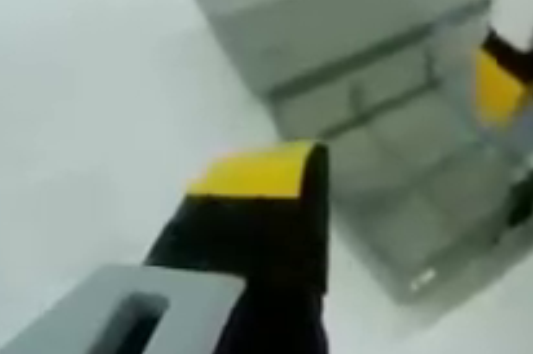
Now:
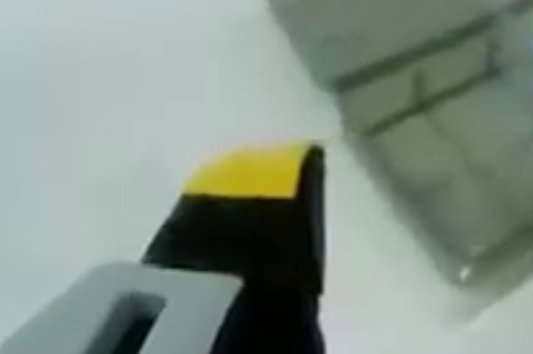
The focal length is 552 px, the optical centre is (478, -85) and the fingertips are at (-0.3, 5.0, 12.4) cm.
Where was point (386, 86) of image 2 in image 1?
[323, 97]
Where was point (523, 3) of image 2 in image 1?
[463, 12]
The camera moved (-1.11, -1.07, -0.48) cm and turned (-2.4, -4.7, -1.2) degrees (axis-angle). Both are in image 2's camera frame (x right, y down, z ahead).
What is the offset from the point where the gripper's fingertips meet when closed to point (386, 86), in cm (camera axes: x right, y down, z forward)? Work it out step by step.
Match in image 1: (323, 97)
Lens distortion: too large to triangulate
Depth by eye ≈ 28.5 cm
Right of the camera ≈ -5.0 cm
Down from the camera ≈ 9.3 cm
From the fingertips = (right, down, depth) − fingertips = (-5.0, 9.3, 28.5) − (-0.3, 5.0, 12.4) = (-4.7, 4.3, 16.1) cm
Between the fingers? no
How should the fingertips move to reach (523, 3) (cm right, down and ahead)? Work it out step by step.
Match in image 1: (463, 12)
Lens distortion: too large to triangulate
Depth by eye ≈ 33.8 cm
Right of the camera = (x − centre x) × depth / focal length = (523 − 478) × 33.8 / 552 = 2.8 cm
Down from the camera = (y − centre y) × depth / focal length = (3 − (-85)) × 33.8 / 552 = 5.4 cm
From the fingertips = (right, down, depth) − fingertips = (2.8, 5.4, 33.8) − (-0.3, 5.0, 12.4) = (3.1, 0.4, 21.4) cm
Between the fingers? no
